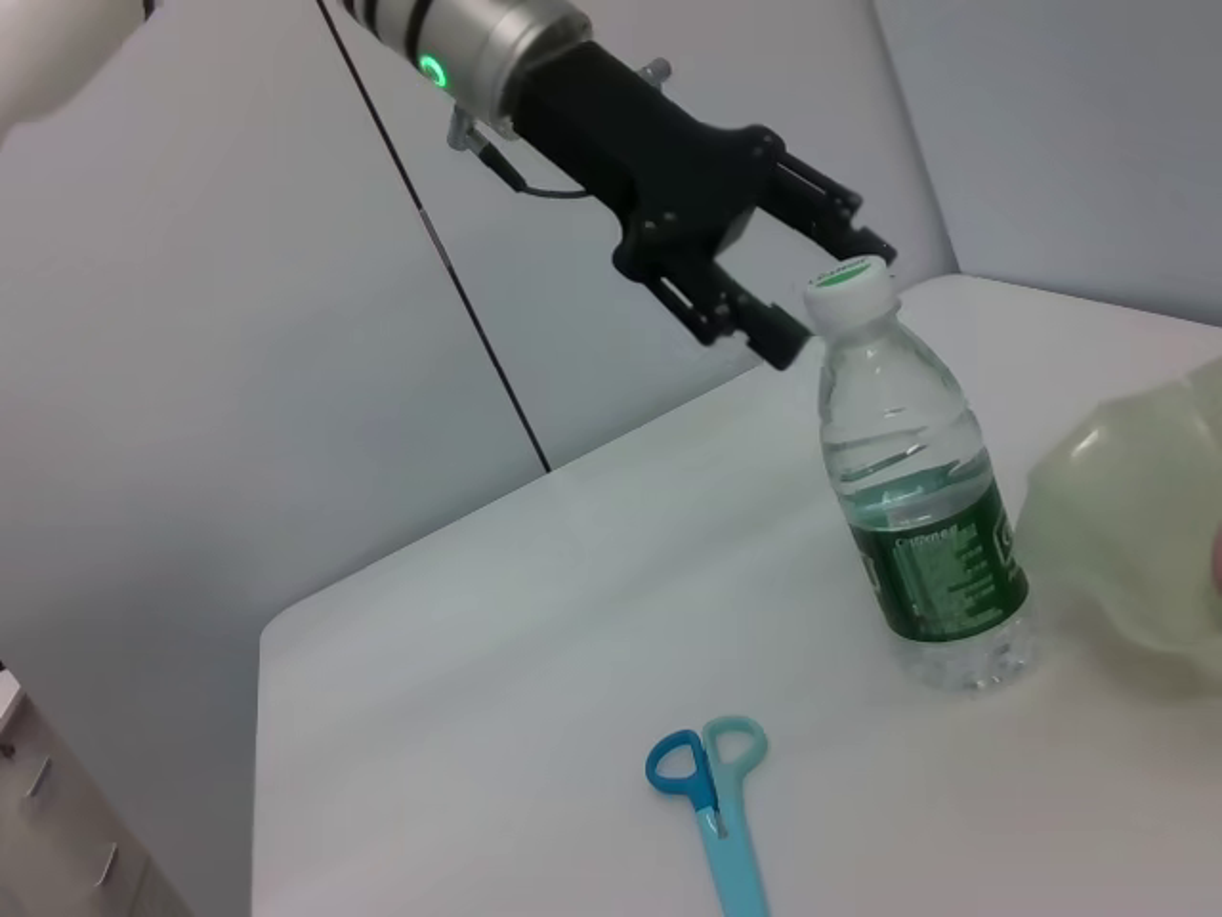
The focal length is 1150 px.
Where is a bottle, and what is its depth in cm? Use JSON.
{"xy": [905, 457], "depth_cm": 42.8}
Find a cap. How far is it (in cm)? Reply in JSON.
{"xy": [854, 295], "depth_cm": 41.1}
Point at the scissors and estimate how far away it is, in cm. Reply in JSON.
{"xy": [715, 784], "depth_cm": 46.9}
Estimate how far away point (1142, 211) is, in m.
0.68
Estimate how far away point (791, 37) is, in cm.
83.0
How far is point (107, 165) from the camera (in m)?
0.74
